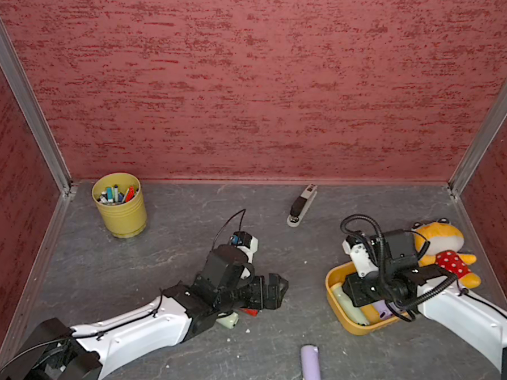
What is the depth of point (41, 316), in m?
0.976
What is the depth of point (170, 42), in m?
0.922
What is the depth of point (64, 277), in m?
1.029
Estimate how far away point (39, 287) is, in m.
1.032
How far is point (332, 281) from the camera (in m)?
0.953
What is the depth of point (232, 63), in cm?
95.9
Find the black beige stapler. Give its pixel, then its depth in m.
(300, 206), 1.121 m
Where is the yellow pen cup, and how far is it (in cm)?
(119, 197), 106.5 cm
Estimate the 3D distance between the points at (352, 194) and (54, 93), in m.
0.856
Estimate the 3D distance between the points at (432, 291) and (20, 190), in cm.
96.1
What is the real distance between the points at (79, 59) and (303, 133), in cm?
58.7
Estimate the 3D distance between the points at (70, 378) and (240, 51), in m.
0.767
